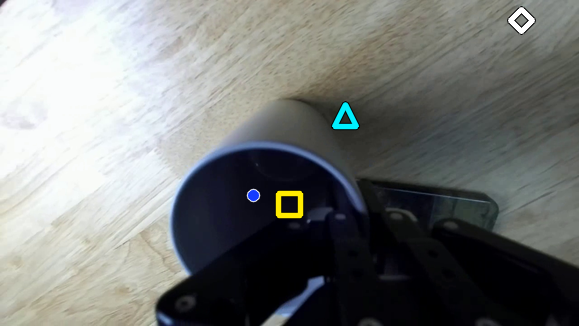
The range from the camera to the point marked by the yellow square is twenty-four centimetres.
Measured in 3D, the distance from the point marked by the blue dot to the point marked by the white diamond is twenty-one centimetres.
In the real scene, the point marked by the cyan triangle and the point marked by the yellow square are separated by eight centimetres, point to point.
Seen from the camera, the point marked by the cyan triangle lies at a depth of twenty-five centimetres.
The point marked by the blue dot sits twenty-three centimetres from the camera.
